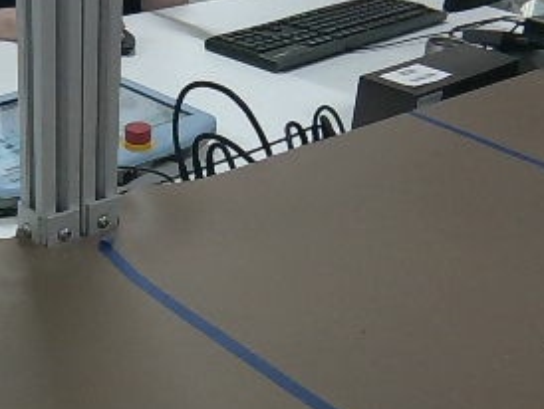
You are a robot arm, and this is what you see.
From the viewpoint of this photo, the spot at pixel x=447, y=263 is 61 cm away.
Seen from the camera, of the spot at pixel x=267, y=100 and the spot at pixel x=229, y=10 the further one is the spot at pixel x=229, y=10.
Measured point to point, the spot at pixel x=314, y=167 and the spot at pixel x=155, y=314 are 24 cm apart.
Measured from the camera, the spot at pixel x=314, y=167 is 72 cm away.
